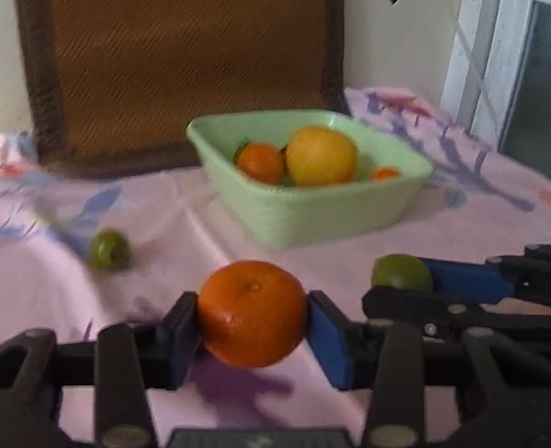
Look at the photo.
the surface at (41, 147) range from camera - 0.431 m
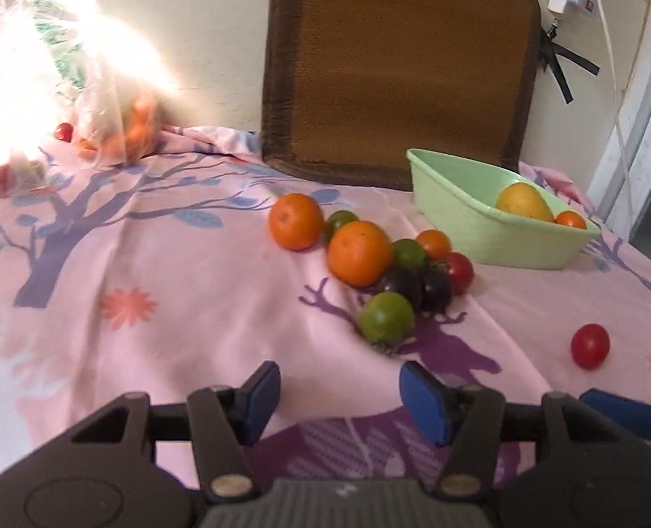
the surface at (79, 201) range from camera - 0.273 m
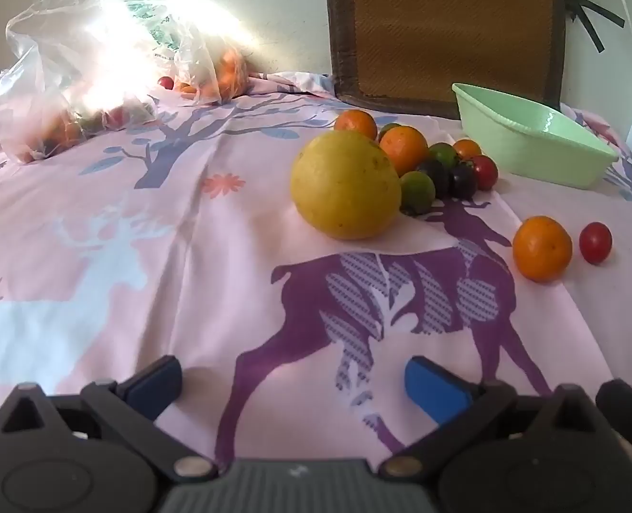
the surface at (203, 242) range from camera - 0.203 m
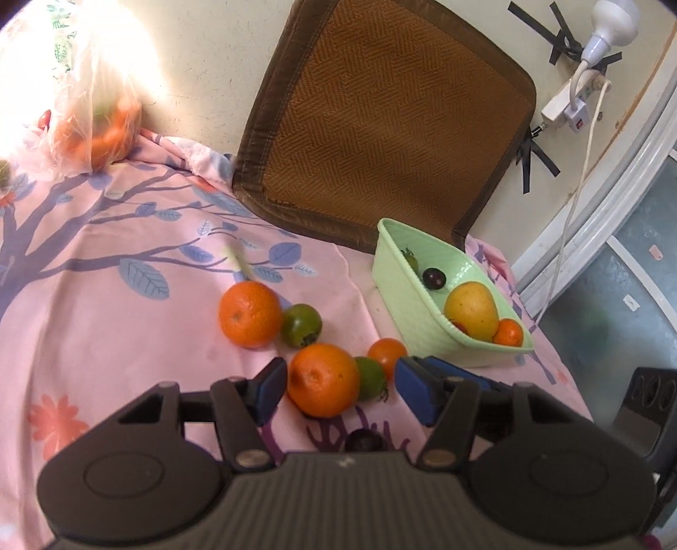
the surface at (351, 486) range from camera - 0.051 m
